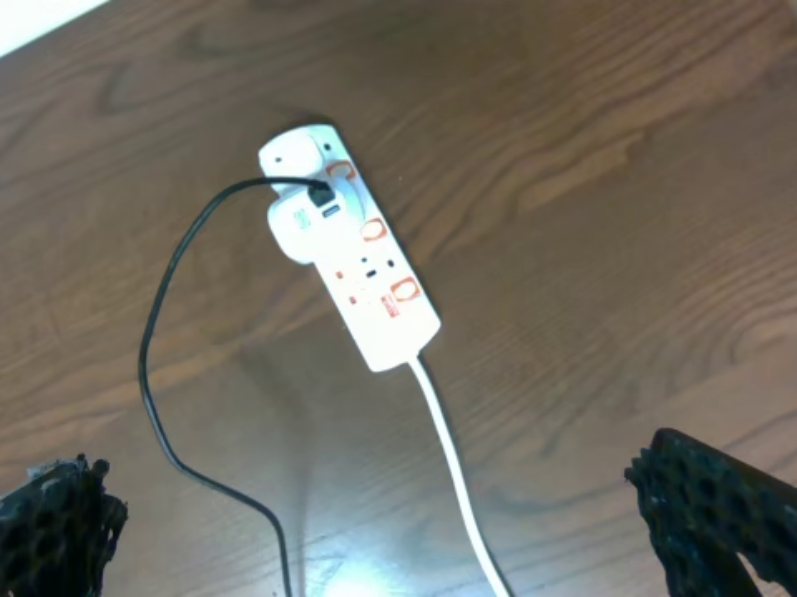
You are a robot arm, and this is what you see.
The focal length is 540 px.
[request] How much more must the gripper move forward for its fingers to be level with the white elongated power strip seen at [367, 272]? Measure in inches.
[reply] 12.5 inches
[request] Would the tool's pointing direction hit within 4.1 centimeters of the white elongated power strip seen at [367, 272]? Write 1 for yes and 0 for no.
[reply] 0
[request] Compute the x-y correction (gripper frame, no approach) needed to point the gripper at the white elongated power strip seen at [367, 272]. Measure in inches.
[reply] right by 0.3 inches, then down by 3.4 inches
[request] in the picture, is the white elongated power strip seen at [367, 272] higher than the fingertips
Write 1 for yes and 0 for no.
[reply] 1
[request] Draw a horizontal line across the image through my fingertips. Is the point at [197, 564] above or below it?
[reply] below
